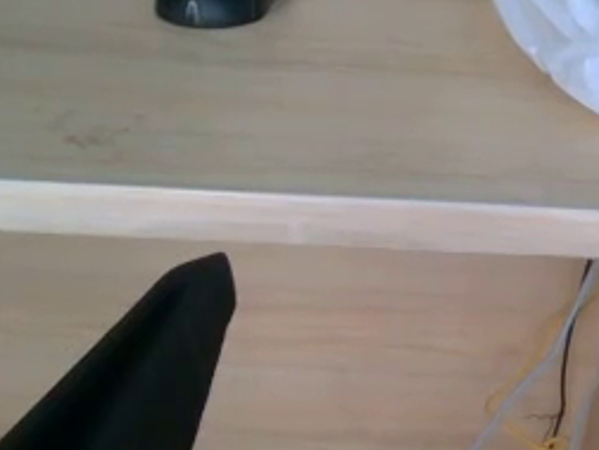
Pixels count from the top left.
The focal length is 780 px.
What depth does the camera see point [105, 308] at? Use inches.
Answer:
31.4 inches
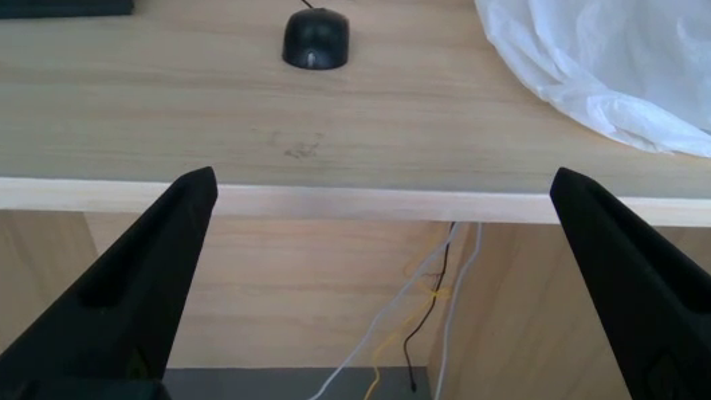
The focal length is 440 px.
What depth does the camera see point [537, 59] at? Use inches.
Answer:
10.7 inches
